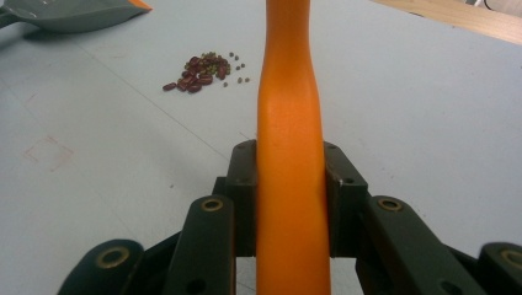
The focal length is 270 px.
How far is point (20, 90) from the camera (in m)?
0.304
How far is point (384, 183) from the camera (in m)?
0.207
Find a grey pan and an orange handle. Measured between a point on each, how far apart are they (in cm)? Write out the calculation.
Grey pan: pixel (65, 16), depth ~ 35.5 cm
Orange handle: pixel (292, 214), depth ~ 7.9 cm
Offset across the image ~ 33.3 cm
Depth offset = 35.5 - 7.9 = 27.6 cm
Distance = sqrt(offset across the image**2 + depth offset**2) = sqrt(33.3**2 + 27.6**2) = 43.3 cm
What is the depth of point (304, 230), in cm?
7.8
